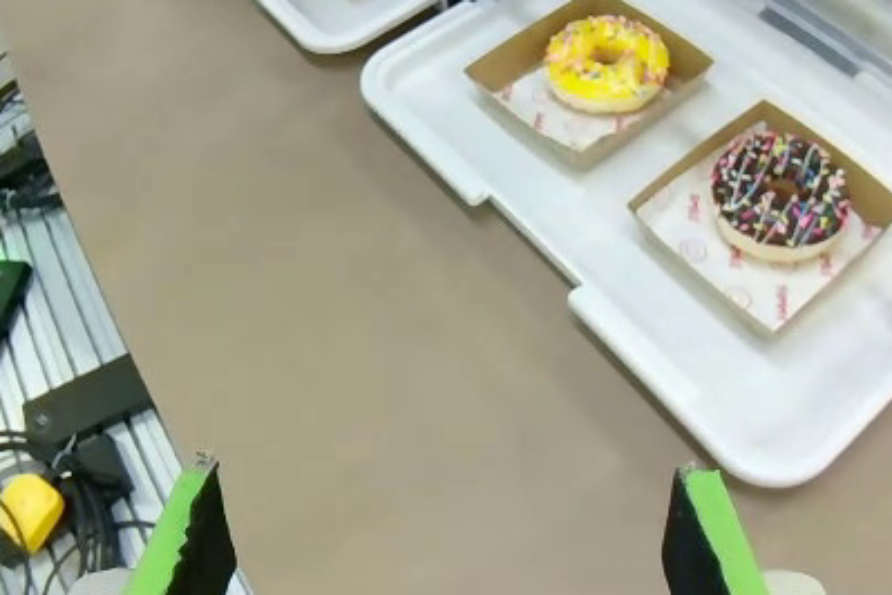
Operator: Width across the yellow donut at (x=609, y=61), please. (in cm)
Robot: roughly 9.3 cm
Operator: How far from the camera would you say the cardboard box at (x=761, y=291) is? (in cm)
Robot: roughly 47.8 cm
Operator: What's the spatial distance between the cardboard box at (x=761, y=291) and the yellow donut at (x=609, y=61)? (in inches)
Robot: roughly 8.5 in
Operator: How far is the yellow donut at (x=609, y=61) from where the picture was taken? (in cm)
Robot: roughly 58.9 cm
